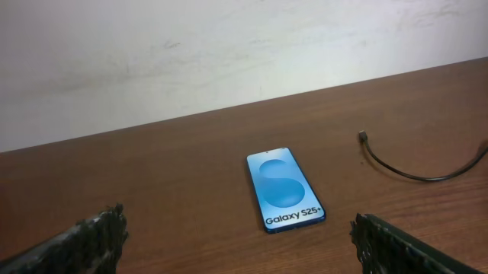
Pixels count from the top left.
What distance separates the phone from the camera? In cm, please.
31.5 centimetres
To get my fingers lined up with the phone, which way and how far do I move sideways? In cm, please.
right 5.9 centimetres
